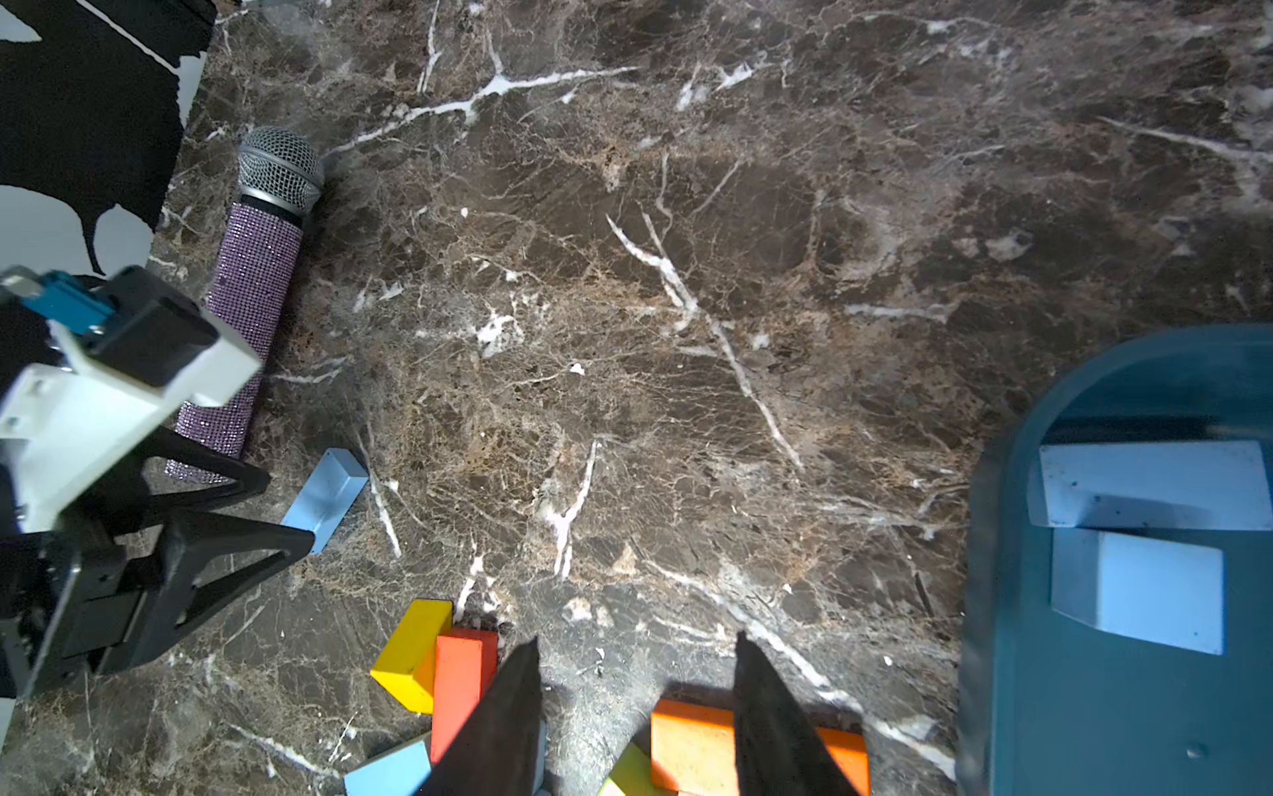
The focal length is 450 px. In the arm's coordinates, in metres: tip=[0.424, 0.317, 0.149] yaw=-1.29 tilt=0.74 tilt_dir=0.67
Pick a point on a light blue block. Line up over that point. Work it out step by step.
Light blue block: at (338, 479)
Spot straight below the gripper: (722, 579)
Gap right in the image ≈ -0.234 m
Gap up in the image ≈ 0.048 m
Image right, in the arm's axes = (cos(yaw), sin(yaw)) = (cos(-1.29), sin(-1.29)) = (0.277, -0.961)
Image up, in the arm's axes = (-sin(yaw), cos(yaw)) = (0.961, 0.277)
Move = gap right × image right + gap up × image up = -0.234 × (0.277, -0.961) + 0.048 × (0.961, 0.277) = (-0.019, 0.238) m
Target = tip + move = (0.424, 0.317) + (-0.019, 0.238) = (0.405, 0.555) m
Distance to move = √((-0.019)² + 0.238²) = 0.239 m
Lined up to begin with (within 0.02 m)? 0.239 ≥ 0.02, so no
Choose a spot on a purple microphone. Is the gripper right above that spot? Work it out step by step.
Purple microphone: at (280, 170)
Spot straight below the gripper: (722, 579)
Gap right in the image ≈ -0.280 m
Gap up in the image ≈ 0.240 m
Image right, in the arm's axes = (cos(yaw), sin(yaw)) = (cos(-1.29), sin(-1.29)) = (0.277, -0.961)
Image up, in the arm's axes = (-sin(yaw), cos(yaw)) = (0.961, 0.277)
Move = gap right × image right + gap up × image up = -0.280 × (0.277, -0.961) + 0.240 × (0.961, 0.277) = (0.153, 0.336) m
Target = tip + move = (0.424, 0.317) + (0.153, 0.336) = (0.577, 0.653) m
Distance to move = √(0.153² + 0.336²) = 0.369 m
Lined up (within 0.02 m)? 0.369 ≥ 0.02, so no
